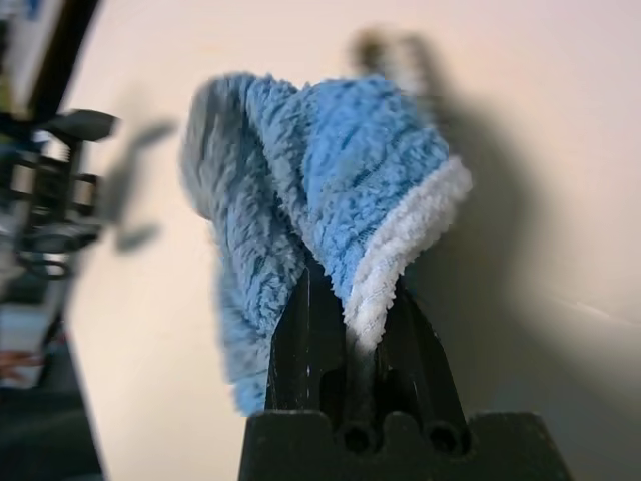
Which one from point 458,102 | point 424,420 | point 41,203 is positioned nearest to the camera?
point 424,420

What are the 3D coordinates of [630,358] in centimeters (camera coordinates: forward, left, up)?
(9.4, -7.6, -2.9)

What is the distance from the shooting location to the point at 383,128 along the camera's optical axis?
103 mm

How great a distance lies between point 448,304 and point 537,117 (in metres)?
0.064

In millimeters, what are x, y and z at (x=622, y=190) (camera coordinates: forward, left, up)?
(99, -79, 12)

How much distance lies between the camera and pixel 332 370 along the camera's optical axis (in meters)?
0.079

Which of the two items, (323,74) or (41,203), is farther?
(41,203)

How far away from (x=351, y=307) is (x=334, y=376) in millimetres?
17

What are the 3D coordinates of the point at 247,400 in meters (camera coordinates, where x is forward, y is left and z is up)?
(0.122, 0.021, -0.050)

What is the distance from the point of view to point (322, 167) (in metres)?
0.110

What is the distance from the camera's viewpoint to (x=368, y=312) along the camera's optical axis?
8.8 cm

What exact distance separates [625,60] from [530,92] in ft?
0.076

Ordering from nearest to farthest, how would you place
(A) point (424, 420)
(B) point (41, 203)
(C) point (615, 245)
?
(A) point (424, 420) → (C) point (615, 245) → (B) point (41, 203)

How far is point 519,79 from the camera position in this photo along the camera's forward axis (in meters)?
0.123

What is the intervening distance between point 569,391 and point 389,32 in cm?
14.8

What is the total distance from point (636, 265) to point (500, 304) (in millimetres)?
35

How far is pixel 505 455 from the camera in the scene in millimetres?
59

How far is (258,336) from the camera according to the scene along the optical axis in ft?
0.408

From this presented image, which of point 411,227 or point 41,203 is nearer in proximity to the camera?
point 411,227

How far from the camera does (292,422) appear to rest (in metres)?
0.063

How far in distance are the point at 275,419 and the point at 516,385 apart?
8.0 cm

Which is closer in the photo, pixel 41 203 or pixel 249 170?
pixel 249 170

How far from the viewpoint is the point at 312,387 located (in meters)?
0.075
